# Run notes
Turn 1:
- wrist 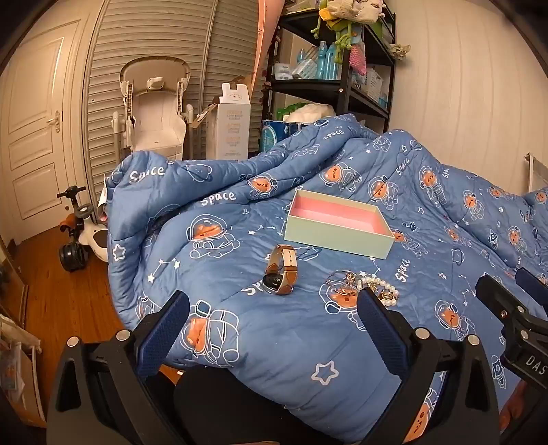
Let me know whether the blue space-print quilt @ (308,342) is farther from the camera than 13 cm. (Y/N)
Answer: Y
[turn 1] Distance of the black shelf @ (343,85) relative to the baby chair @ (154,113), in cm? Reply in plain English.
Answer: The distance is about 113.6 cm.
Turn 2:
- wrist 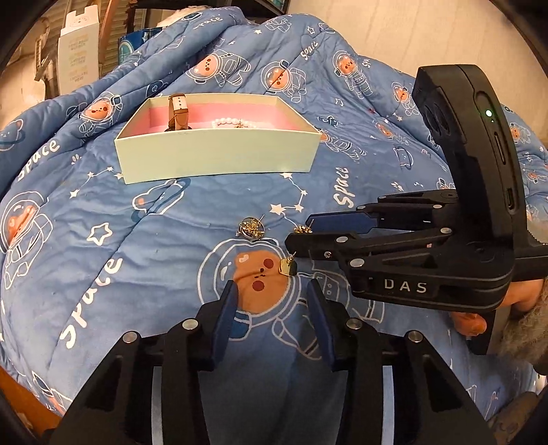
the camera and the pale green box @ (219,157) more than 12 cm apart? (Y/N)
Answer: Y
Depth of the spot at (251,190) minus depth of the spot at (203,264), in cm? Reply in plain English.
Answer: My estimate is 5.9 cm.
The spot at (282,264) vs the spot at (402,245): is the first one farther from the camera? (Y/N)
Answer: Y
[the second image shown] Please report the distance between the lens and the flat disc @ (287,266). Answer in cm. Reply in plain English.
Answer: 14.1 cm from the camera.
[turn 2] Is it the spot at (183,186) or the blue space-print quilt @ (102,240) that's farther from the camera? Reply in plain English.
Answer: The spot at (183,186) is more distant.
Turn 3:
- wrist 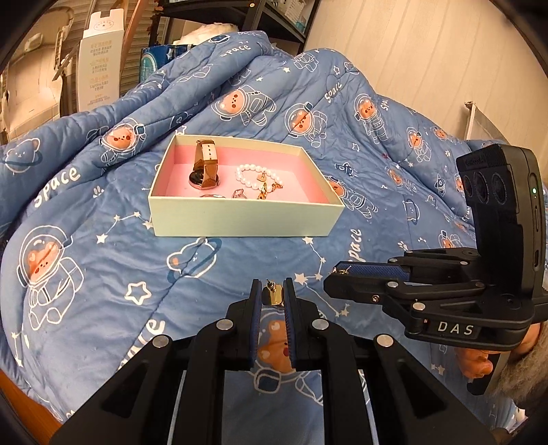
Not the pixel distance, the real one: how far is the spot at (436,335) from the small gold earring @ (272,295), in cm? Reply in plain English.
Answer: It's about 9.5 cm.
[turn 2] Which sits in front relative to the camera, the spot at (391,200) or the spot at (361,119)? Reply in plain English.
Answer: Looks like the spot at (391,200).
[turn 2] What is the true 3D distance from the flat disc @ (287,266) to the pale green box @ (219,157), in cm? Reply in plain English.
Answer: Looks like 11.6 cm.
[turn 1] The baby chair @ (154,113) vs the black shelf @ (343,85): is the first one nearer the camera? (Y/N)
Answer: N
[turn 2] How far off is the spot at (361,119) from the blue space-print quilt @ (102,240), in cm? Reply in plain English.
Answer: I get 52.2 cm.
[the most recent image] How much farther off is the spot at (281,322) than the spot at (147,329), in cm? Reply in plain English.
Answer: 3.8 cm.
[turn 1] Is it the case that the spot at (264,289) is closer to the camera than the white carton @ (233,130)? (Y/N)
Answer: Y
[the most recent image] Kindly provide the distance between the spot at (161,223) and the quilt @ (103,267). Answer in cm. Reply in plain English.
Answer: My estimate is 7.1 cm.
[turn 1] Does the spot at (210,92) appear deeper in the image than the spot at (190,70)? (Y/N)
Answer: Y
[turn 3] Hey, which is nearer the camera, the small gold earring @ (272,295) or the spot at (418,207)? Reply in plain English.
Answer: Looks like the small gold earring @ (272,295).
